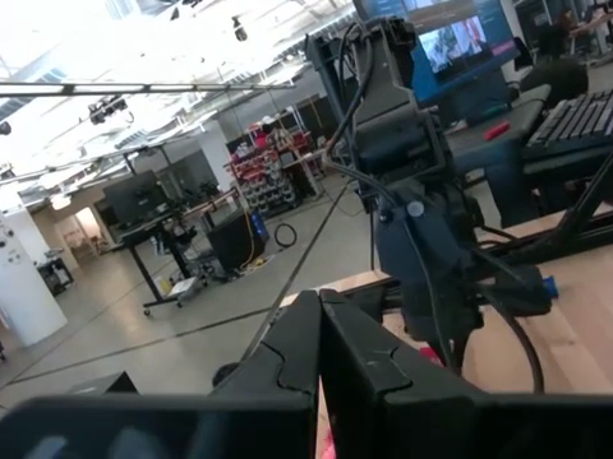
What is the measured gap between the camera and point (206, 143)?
17.971 ft

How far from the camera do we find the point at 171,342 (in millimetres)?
3387

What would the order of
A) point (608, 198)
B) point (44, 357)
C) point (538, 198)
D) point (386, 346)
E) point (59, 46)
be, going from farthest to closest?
point (44, 357) > point (59, 46) > point (538, 198) > point (608, 198) > point (386, 346)

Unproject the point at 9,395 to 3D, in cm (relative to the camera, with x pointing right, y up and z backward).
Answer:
(-282.4, -158.6, -370.9)

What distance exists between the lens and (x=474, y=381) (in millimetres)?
473

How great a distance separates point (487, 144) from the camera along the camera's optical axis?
3.104 feet

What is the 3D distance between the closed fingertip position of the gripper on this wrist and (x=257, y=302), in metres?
3.417

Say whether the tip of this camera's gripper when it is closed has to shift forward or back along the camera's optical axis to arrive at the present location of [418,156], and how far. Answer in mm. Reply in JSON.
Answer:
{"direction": "forward", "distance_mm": 266}

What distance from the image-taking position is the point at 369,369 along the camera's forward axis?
0.217 feet

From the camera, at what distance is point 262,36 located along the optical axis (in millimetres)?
5111

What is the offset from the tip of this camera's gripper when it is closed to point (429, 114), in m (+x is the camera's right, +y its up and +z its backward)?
(0.105, 0.122, -0.264)

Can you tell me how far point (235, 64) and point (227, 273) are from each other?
264.9 centimetres

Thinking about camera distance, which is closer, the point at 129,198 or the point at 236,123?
the point at 129,198

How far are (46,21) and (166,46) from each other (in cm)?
140.4

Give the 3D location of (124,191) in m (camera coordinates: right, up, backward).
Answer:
(-1.670, 0.345, -3.688)

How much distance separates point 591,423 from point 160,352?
3.603 meters

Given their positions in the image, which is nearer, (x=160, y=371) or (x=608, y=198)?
(x=608, y=198)

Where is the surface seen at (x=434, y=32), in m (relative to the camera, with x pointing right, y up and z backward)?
(0.322, 0.498, -1.064)

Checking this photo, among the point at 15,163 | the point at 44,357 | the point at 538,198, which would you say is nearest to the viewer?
the point at 538,198

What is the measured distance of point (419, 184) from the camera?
33.4 cm

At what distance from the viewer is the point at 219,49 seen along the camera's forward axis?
502.7cm

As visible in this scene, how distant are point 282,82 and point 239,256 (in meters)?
2.434

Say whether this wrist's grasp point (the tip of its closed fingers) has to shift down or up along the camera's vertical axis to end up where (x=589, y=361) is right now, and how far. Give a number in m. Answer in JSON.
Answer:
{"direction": "down", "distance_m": 0.114}

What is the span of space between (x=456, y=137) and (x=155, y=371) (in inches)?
106.90

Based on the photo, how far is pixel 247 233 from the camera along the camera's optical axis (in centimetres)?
460.5

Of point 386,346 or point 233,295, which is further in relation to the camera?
point 233,295

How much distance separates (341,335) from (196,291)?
180.30 inches
